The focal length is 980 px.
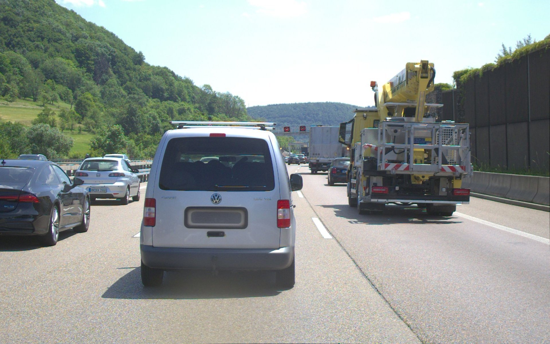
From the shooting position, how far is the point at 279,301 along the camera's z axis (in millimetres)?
10109

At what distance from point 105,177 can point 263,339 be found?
70.1 ft

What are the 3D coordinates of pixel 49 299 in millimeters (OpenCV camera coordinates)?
(-2334, 1360, 10245)

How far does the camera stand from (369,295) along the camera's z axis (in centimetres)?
1071

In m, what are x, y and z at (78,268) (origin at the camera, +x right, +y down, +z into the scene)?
(-2.56, 1.31, 12.91)

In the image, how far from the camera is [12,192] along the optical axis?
15006 mm

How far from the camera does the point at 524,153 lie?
41.4 metres

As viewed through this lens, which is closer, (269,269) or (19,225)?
(269,269)

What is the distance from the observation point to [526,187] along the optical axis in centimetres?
3268

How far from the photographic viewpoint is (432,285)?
1162cm

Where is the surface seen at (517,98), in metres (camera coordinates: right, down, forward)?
(10.52, -2.98, 42.24)

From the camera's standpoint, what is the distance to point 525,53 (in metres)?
40.0

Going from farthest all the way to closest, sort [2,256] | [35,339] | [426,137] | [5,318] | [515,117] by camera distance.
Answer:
[515,117] > [426,137] > [2,256] > [5,318] > [35,339]

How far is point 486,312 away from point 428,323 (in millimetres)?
996

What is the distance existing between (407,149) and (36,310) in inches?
599

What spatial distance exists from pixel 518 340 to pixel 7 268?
727cm

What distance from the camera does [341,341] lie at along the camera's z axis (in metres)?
8.10

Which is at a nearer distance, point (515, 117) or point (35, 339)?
point (35, 339)

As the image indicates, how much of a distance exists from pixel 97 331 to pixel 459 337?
305cm

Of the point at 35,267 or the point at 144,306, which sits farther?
the point at 35,267

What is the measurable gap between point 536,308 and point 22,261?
7185mm

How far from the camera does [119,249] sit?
1551 cm

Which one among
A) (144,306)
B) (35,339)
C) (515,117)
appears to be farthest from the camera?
(515,117)
